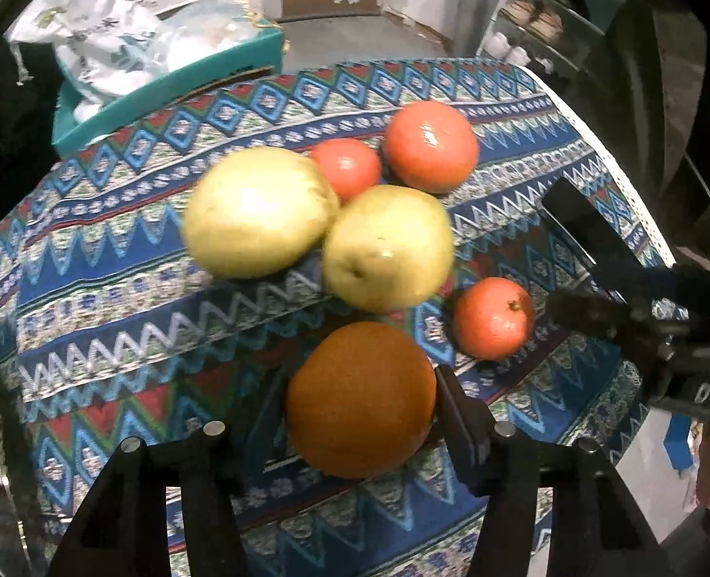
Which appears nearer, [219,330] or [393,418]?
[393,418]

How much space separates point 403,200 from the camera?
12.8cm

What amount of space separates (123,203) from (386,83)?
240 millimetres

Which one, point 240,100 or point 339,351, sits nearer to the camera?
point 339,351

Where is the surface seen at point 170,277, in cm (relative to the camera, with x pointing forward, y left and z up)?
(15.1, 10.6, 0.6)

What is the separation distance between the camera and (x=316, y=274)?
171 mm

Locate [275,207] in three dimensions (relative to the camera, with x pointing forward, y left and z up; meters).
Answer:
(0.118, 0.033, 0.034)

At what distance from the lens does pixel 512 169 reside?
236 millimetres

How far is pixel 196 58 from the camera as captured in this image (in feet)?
0.908

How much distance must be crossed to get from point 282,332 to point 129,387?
3.61 inches

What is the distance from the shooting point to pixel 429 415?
9.6cm

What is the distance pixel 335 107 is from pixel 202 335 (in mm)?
192

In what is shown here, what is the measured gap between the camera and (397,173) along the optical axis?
0.617 ft

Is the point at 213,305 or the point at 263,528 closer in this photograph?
the point at 263,528

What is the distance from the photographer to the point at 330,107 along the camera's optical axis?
20.8 centimetres

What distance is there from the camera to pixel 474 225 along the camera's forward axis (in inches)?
8.08

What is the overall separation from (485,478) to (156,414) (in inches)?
5.76

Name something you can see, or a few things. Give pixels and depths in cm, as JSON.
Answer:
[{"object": "orange", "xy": [359, 399], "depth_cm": 8.7}]
